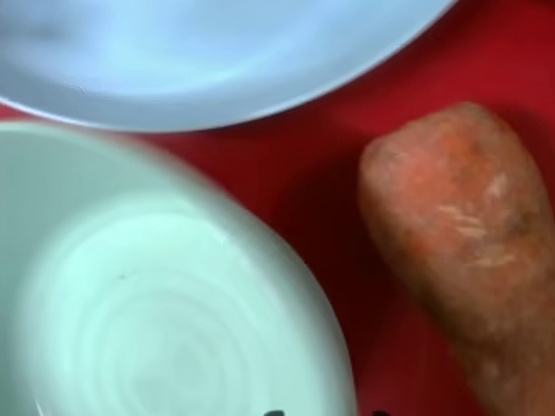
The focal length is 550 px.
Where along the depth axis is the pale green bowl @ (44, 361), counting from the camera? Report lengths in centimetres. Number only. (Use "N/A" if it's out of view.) 14.2
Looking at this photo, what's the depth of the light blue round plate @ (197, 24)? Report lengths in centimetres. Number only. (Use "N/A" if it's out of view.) 14.0
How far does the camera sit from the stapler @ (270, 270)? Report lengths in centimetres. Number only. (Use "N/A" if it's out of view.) N/A
